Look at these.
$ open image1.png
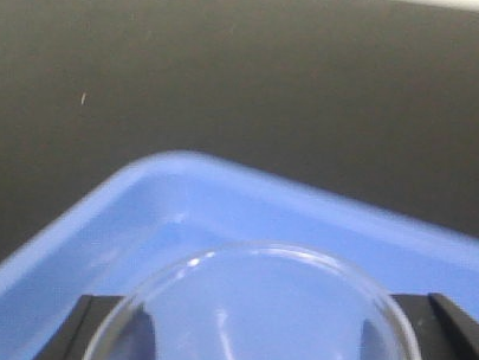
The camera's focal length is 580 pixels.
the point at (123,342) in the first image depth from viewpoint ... 9.8 cm.
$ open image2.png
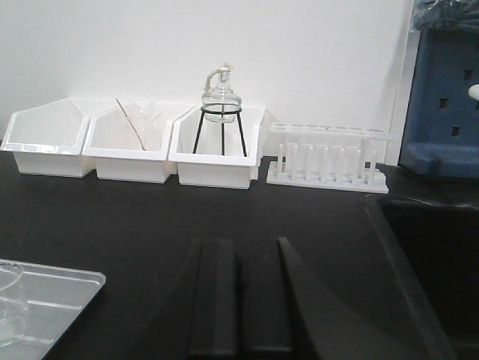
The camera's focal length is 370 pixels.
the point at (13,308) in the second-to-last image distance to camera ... 26.8 cm.
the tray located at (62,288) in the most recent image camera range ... 40.0 cm.
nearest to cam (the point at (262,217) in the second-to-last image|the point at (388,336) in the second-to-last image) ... The point at (388,336) in the second-to-last image.
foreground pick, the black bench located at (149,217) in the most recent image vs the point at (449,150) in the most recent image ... The black bench located at (149,217) in the most recent image.
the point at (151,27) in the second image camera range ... 79.7 cm.
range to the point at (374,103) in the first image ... 42.3 cm.
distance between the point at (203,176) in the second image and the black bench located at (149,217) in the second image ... 14.2 cm.
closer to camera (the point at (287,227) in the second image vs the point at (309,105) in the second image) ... The point at (287,227) in the second image.
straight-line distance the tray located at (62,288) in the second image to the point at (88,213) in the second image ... 17.7 cm.
